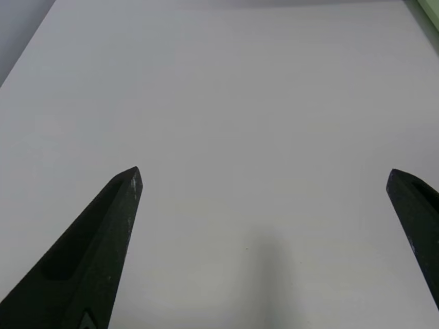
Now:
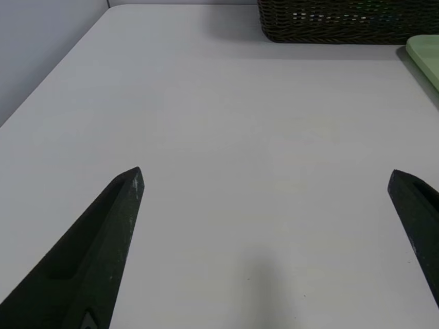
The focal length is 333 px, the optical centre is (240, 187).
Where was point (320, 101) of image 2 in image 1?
[317, 55]
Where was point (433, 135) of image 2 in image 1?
[434, 88]
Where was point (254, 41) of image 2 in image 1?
out of view
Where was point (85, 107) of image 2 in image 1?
[73, 76]
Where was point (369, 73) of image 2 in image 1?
[369, 19]
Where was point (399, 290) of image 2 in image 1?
[391, 253]
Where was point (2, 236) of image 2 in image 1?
[9, 219]
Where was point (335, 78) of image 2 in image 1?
[333, 26]
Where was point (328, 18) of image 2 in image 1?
out of view
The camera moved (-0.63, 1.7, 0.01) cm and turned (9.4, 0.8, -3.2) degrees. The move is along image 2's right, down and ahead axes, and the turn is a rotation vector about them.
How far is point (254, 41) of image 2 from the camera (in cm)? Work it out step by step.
Same point in image 1: out of view, so can't triangulate
Depth: about 43.6 cm
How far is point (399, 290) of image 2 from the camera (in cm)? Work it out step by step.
Same point in image 1: (391, 253)
Lens distortion: small
Corrected for the turn = (391, 253) rotated by (-9.4, -0.8, 3.2) degrees = (387, 320)
Disparity in y = 320 - 290 = 30 px
Pixels from centre = 320 - 187 = 133 px
Depth = (focal length * move down - pixels from centre * move ahead) / disparity = (333 * 1.7 - 133 * 0.01) / 30 = (566.1 - 1.33) / 30 = 564.77 / 30 = 18.8 cm
